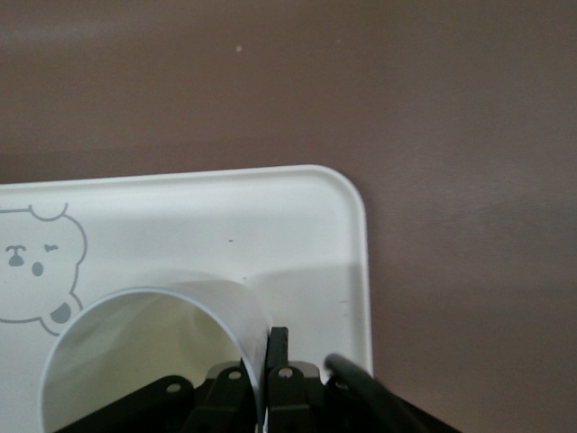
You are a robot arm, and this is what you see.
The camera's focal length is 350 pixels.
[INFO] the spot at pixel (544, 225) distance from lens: 8.3 inches
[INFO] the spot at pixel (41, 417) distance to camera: 4.6 inches
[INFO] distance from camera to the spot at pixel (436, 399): 8.5 inches
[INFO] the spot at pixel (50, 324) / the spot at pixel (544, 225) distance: 12.9 inches
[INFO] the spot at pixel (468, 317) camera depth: 8.4 inches
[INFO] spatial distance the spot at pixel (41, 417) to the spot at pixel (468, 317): 8.5 inches
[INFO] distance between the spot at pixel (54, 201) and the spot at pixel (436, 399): 11.2 inches
